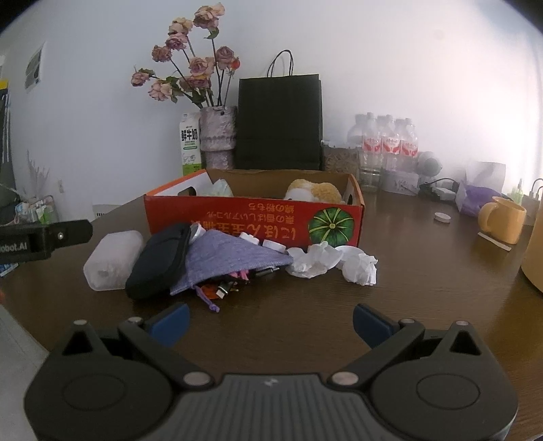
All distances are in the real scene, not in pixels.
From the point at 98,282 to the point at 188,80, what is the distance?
62.6cm

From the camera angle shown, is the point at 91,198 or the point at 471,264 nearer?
the point at 471,264

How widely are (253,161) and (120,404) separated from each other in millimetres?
774

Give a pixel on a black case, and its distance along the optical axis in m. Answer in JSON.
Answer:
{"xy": [160, 261], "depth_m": 0.250}

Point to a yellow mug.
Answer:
(502, 215)

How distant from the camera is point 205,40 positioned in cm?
69.6

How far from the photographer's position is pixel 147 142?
0.946m

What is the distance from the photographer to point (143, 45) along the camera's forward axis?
2.430ft

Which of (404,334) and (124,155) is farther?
(124,155)

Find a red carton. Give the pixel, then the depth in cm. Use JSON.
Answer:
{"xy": [238, 217], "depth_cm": 34.1}

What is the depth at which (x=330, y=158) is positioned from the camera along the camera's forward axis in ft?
2.272

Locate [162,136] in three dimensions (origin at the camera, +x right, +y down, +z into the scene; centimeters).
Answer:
(-45.8, -45.1, 91.7)

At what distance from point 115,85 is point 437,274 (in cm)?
138.2

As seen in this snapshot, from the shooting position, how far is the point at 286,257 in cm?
29.1

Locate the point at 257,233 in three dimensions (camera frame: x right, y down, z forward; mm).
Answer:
(-20, -16, 347)

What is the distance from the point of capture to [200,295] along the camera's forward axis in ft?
0.801

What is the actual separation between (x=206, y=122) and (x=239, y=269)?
65.5 cm

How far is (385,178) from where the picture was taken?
0.655 metres

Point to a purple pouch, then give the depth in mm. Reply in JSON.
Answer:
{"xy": [230, 258], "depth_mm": 274}

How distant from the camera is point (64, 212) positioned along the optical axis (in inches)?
51.98

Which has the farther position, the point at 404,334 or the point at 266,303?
the point at 266,303
